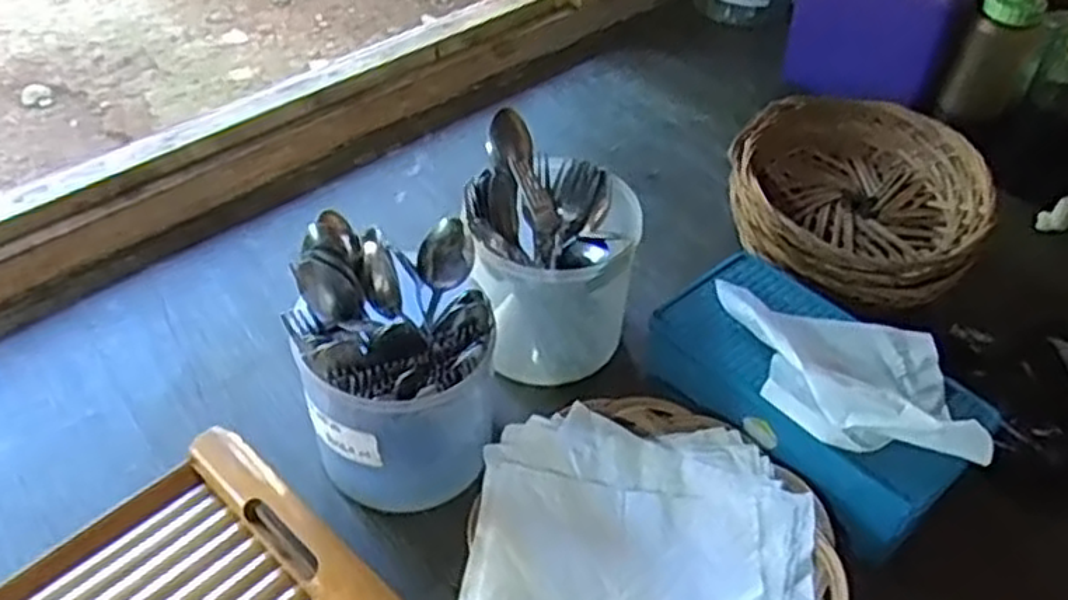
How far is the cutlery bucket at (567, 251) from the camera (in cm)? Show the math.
Edges: (514, 109), (516, 382)
Actual size ≈ 23.0 cm
Size in the image = √((516 − 514)² + (382 − 109)²) = 273 px
Focal length ≈ 900 px
Distance = focal length × actual size ÷ size in the image = 900 × 23.0 ÷ 273 = 75.8 cm
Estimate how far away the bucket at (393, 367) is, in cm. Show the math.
Edges: (375, 227), (375, 509)
Actual size ≈ 20.5 cm
Size in the image = 509 − 227 = 282 px
Distance = focal length × actual size ÷ size in the image = 900 × 20.5 ÷ 282 = 65.4 cm
